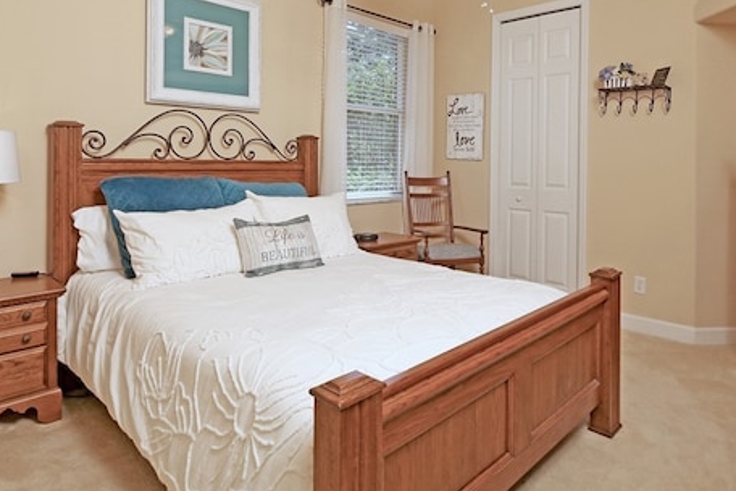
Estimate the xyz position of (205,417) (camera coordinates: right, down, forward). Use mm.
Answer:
(-453, 483, 1600)

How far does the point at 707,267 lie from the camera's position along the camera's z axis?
3642 millimetres

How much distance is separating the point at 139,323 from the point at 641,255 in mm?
3263

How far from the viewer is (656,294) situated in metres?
3.83

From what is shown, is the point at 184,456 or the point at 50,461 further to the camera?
the point at 50,461

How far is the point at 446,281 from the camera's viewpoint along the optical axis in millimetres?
2511

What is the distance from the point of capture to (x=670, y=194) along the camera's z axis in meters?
3.72

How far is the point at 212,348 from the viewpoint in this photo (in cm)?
171

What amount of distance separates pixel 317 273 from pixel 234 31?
1.81 metres

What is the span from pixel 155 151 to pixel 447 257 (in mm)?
2089

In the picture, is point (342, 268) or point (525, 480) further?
point (342, 268)

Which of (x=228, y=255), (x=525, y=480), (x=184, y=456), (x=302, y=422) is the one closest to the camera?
(x=302, y=422)

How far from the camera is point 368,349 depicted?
162cm

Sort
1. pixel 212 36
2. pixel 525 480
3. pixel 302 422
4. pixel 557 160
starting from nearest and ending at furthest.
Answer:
pixel 302 422 < pixel 525 480 < pixel 212 36 < pixel 557 160

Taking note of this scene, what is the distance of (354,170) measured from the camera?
456 cm

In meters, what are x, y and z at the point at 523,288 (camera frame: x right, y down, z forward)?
(0.66, 0.18, 2.38)

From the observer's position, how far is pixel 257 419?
140 centimetres

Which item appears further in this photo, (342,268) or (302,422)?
(342,268)

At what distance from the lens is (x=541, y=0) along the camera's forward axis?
433 cm

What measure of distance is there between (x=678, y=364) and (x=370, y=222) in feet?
8.02

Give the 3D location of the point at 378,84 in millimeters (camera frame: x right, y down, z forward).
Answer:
(88, -1277, 4648)

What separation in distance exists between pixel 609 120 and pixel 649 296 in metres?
1.26

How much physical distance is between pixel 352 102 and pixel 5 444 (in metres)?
3.16
